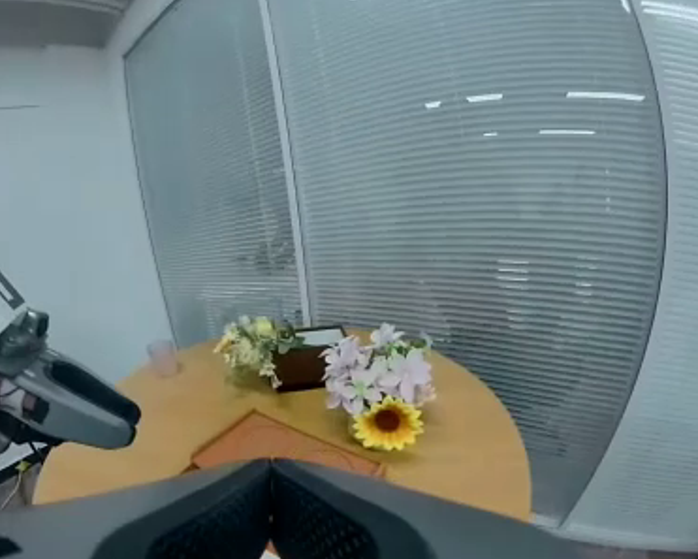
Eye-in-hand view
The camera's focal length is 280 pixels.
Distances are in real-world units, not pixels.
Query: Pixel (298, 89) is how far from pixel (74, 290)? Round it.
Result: 1.55 meters
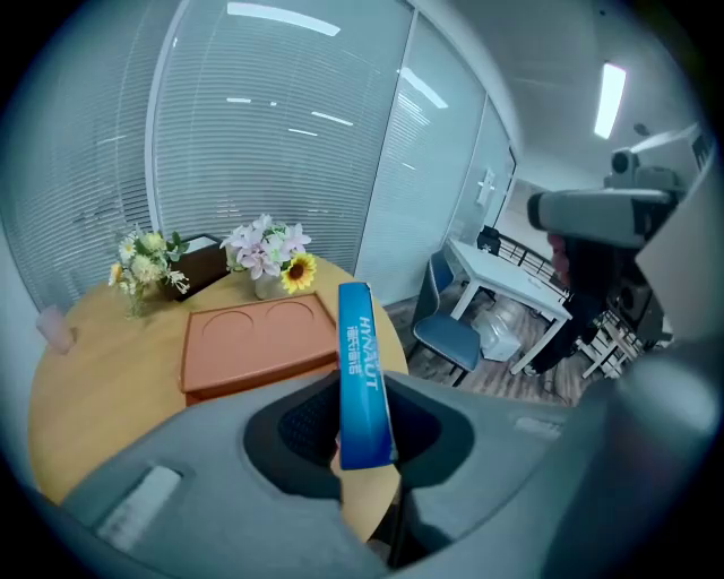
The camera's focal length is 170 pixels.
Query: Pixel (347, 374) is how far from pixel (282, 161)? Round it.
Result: 0.87 meters
